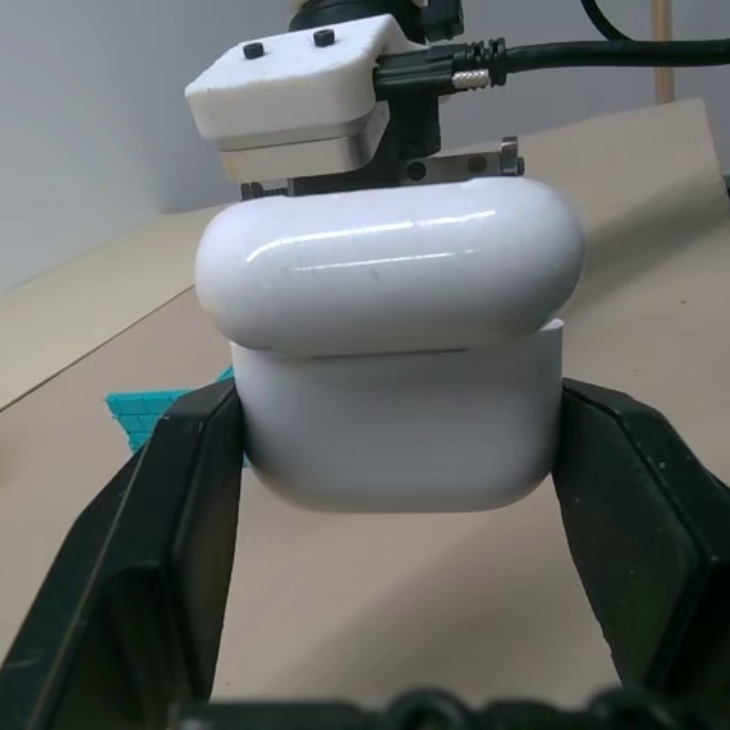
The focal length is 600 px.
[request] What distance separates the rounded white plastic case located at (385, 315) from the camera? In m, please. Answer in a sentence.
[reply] The range from the camera to the rounded white plastic case located at (385, 315) is 0.072 metres.
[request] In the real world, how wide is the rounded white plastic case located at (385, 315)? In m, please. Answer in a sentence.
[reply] The span of the rounded white plastic case located at (385, 315) from edge to edge is 0.044 metres.
